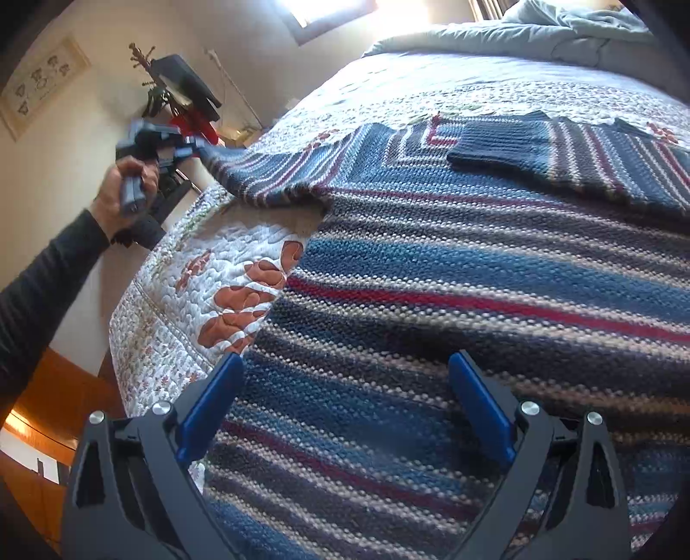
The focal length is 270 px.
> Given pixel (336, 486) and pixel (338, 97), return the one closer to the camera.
pixel (336, 486)
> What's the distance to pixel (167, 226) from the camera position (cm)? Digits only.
147.2
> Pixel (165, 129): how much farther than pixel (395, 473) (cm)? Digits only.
20.8
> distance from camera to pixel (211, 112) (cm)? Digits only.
152.9
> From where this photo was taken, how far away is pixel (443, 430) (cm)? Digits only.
10.9
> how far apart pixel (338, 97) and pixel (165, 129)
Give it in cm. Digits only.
61.9
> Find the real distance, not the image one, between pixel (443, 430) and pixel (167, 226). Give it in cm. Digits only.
192.0
